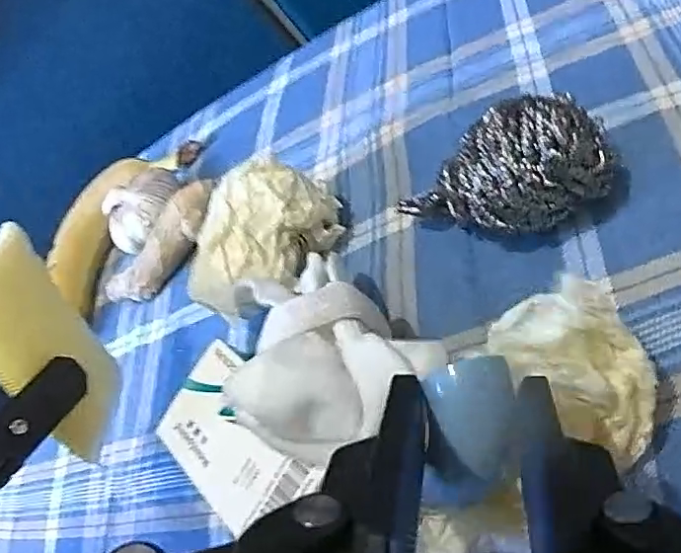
Need depth of the crumpled yellowish wad at x=593, y=366 from the camera. Say it as you would aloud.

thirteen centimetres

Tell me how far it is between the crumpled yellowish wad at x=593, y=366 and the small blue cup at x=475, y=416. Say it as you would aloud.

three centimetres

What distance is there between the spot at pixel x=518, y=137 and the spot at pixel x=296, y=454? Say it as you would aloud.

twelve centimetres

How far does the spot at pixel x=515, y=83 sit from the spot at pixel x=159, y=329? Say it as you would aloud.

twenty-two centimetres

which one closer to camera, the small blue cup at x=475, y=416 or the spot at pixel x=518, y=137?

the small blue cup at x=475, y=416

